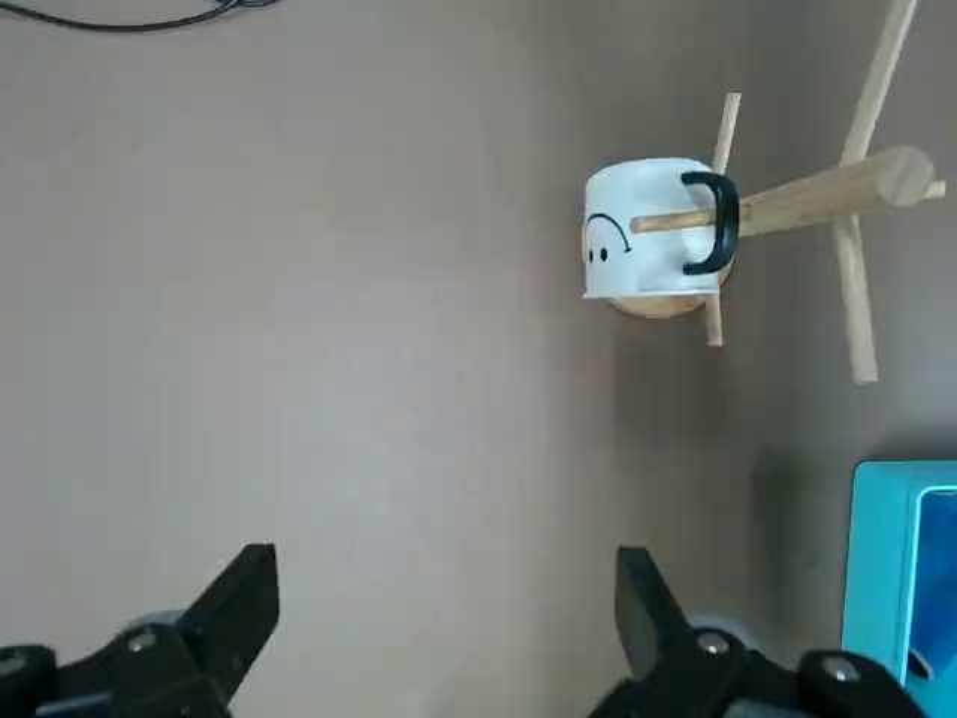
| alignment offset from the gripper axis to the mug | 4.6 in right, then 3.5 in up |
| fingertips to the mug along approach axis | 7.7 in |
